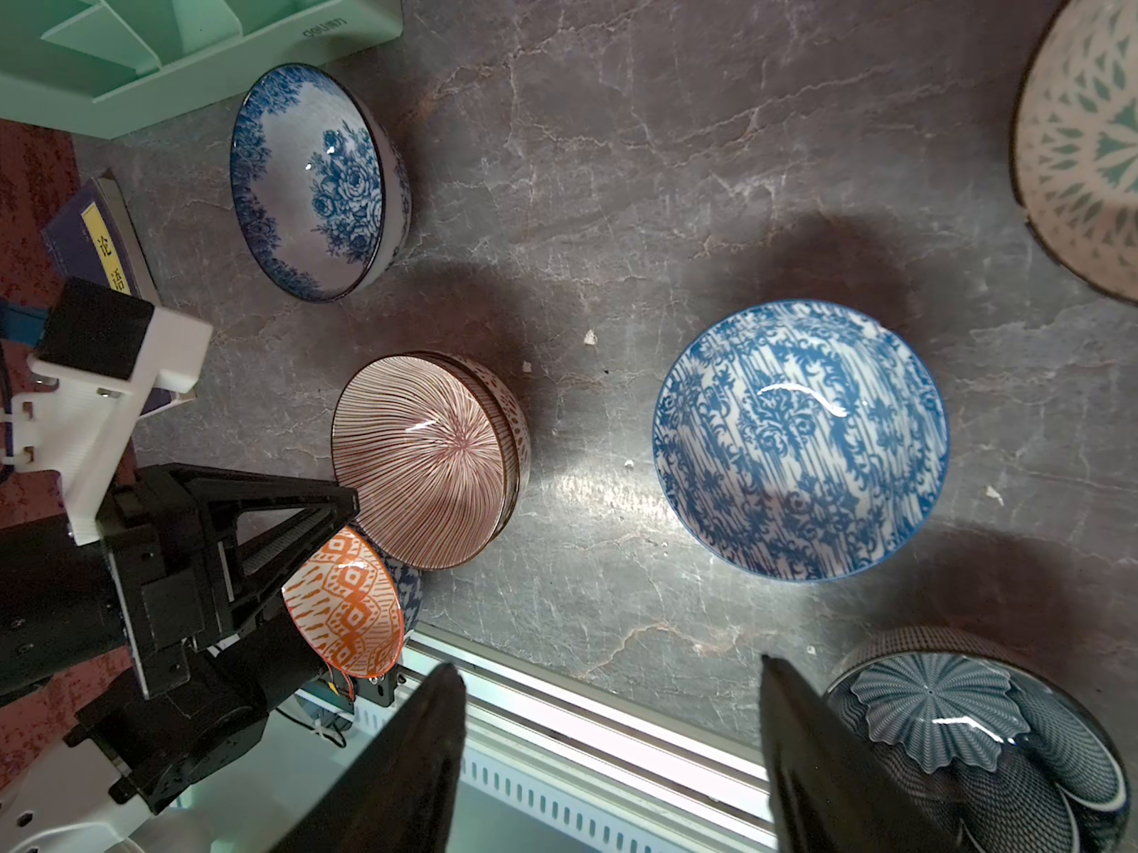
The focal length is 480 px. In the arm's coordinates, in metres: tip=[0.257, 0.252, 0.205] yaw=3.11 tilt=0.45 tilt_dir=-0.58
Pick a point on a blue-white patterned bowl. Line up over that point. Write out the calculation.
Blue-white patterned bowl: pixel (800, 431)
Spot straight below the gripper: (736, 444)
Offset right in the picture ≈ 0.031 m
Offset up in the picture ≈ 0.009 m
Picture right, in the arm's axes = (cos(yaw), sin(yaw)) = (cos(3.11), sin(3.11)) = (-1.000, 0.032)
Picture up, in the arm's axes = (-sin(yaw), cos(yaw)) = (-0.032, -1.000)
Move = offset right × picture right + offset up × picture up = 0.031 × (-1.000, 0.032) + 0.009 × (-0.032, -1.000) = (-0.031, -0.008) m
Goal = tip + move = (0.257, 0.252) + (-0.031, -0.008) = (0.226, 0.244) m
Length of the move = √((-0.031)² + (-0.008)²) = 0.032 m
Already lined up (within 0.02 m)? 0.032 ≥ 0.02, so no
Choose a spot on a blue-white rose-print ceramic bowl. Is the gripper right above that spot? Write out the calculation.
Blue-white rose-print ceramic bowl: pixel (316, 167)
Spot straight below the gripper: (736, 444)
Offset right in the picture ≈ -0.273 m
Offset up in the picture ≈ 0.145 m
Picture right, in the arm's axes = (cos(yaw), sin(yaw)) = (cos(3.11), sin(3.11)) = (-1.000, 0.032)
Picture up, in the arm's axes = (-sin(yaw), cos(yaw)) = (-0.032, -1.000)
Move = offset right × picture right + offset up × picture up = -0.273 × (-1.000, 0.032) + 0.145 × (-0.032, -1.000) = (0.268, -0.154) m
Goal = tip + move = (0.257, 0.252) + (0.268, -0.154) = (0.525, 0.098) m
Length of the move = √(0.268² + (-0.154)²) = 0.309 m
Lined up (within 0.02 m)? 0.309 ≥ 0.02, so no
